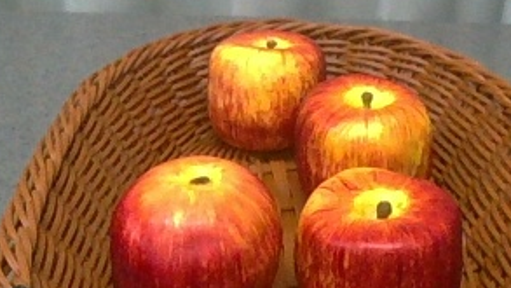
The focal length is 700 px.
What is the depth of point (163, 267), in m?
0.249
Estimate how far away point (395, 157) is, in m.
0.318
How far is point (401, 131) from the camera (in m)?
0.323
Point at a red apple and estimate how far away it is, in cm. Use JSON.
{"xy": [262, 70], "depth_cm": 37.8}
